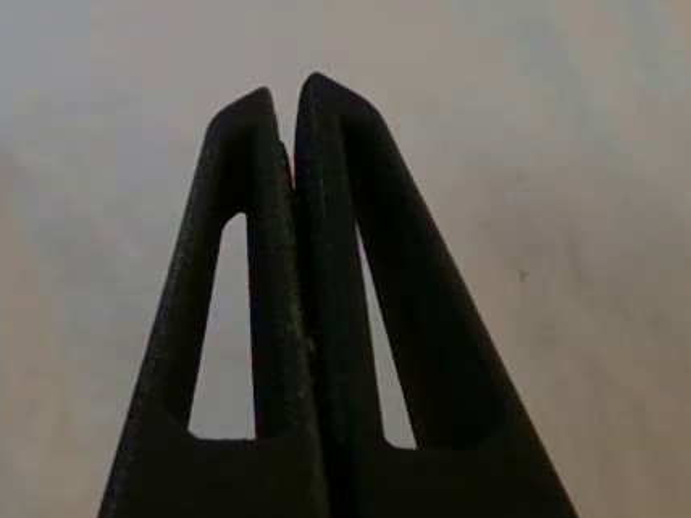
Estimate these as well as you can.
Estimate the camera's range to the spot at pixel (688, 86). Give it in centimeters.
The spot at pixel (688, 86) sits about 22.4 centimeters away.

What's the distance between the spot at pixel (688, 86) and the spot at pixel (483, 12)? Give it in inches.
Best guess: 1.8 inches.

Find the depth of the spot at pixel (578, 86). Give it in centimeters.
About 21.8 centimeters from the camera.

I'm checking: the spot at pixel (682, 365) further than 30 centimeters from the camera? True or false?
False

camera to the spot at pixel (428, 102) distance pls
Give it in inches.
Approximately 8.6 inches.

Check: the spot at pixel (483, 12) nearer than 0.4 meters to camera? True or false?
True

